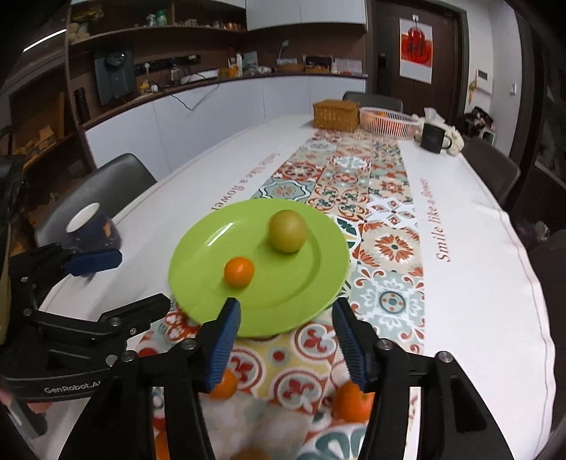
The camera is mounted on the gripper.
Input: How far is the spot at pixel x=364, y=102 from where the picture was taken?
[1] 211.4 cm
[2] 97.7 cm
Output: 2
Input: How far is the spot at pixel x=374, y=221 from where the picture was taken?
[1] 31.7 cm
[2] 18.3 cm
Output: 1
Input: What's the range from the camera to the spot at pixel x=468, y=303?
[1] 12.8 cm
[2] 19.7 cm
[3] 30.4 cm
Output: 2
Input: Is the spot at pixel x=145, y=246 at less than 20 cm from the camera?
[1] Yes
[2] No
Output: 2
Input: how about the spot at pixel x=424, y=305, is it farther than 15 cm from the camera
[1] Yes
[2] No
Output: 1
